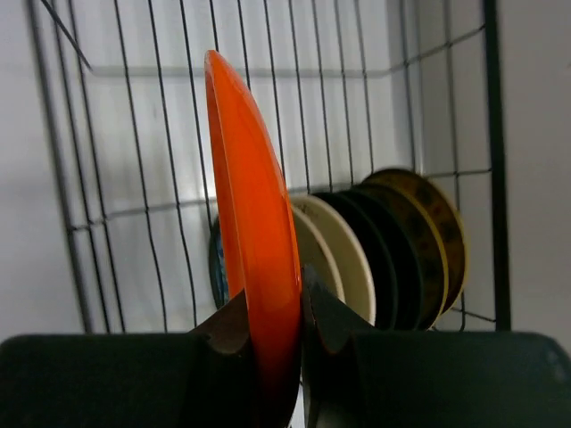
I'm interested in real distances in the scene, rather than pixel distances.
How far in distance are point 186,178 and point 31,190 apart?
0.12 metres

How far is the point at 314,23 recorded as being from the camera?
365mm

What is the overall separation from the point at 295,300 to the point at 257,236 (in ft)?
0.06

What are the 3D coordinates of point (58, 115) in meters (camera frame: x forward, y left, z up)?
(0.281, 0.189, 0.083)

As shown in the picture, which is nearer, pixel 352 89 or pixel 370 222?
pixel 370 222

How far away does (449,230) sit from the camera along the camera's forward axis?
0.29 m

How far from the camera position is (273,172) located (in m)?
0.09

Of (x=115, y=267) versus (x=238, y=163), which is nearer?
(x=238, y=163)

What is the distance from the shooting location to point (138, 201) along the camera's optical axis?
309mm

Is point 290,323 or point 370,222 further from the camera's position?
point 370,222

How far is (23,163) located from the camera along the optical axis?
27.4 centimetres

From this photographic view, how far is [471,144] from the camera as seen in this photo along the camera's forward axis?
0.42 meters

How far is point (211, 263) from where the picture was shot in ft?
1.10

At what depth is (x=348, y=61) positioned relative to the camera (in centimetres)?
38.4

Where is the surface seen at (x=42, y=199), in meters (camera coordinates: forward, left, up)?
(0.280, 0.201, 0.015)

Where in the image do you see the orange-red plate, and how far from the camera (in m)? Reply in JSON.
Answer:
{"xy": [254, 224], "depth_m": 0.082}

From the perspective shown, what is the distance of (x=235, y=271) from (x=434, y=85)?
373mm

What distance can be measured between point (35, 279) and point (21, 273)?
0.41 inches
